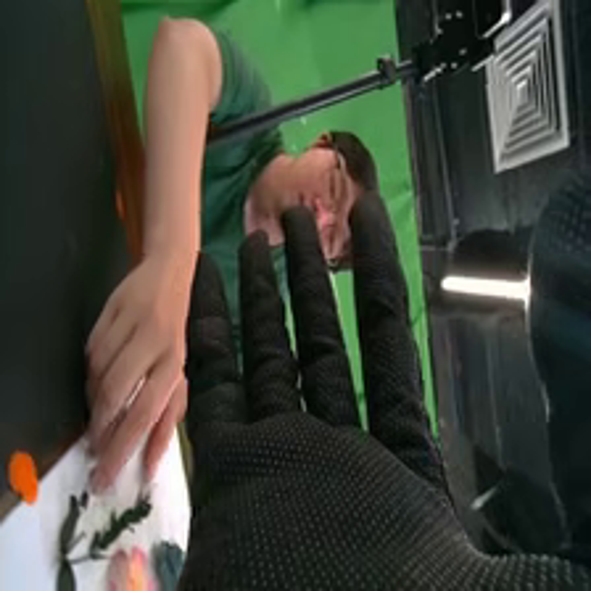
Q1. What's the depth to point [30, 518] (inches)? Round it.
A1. Looks like 7in.

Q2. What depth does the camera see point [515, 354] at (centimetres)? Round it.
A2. I'd say 242cm.

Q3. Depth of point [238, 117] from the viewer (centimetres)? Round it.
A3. Roughly 57cm.

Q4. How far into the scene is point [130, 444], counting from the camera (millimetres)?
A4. I'd estimate 250mm.

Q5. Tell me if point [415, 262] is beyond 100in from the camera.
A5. no

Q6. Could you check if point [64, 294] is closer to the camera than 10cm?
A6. no

